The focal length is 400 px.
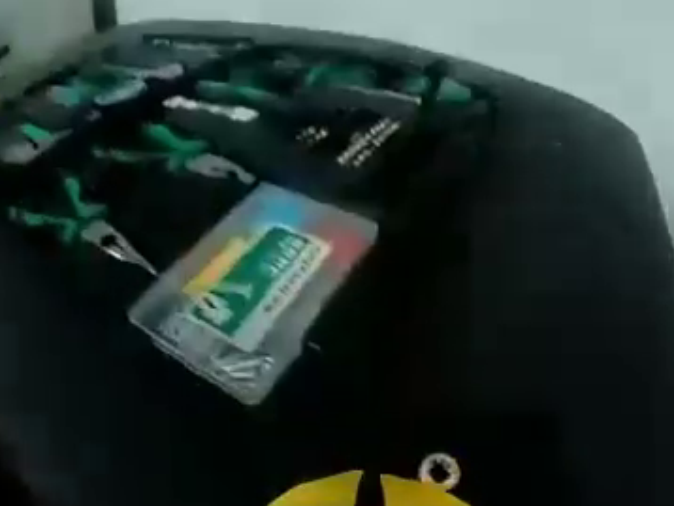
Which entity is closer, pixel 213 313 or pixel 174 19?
pixel 213 313

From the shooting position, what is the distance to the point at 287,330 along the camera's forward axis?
0.157 metres

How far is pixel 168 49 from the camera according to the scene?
44.4 centimetres

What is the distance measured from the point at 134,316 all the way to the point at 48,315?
53 mm

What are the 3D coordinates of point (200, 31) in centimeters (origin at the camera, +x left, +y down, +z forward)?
(26.7, -42.6, 64.3)

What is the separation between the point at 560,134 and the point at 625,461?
0.335 m

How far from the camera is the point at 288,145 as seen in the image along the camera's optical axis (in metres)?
0.257

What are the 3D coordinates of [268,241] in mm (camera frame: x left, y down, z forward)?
(33, -6, 191)

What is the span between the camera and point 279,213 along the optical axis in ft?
0.678

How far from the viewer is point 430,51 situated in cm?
54.5

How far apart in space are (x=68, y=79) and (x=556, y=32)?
669 mm

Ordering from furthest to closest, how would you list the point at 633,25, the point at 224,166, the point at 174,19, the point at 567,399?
the point at 174,19 → the point at 633,25 → the point at 224,166 → the point at 567,399

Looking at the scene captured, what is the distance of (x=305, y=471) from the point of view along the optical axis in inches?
4.76

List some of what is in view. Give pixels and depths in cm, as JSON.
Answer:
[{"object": "toolbox", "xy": [247, 89], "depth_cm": 33.0}]

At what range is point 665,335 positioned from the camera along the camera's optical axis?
0.595 feet

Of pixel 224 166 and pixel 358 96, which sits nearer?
pixel 224 166

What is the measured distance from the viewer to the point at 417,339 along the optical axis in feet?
0.540

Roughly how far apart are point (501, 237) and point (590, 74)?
44.7 centimetres
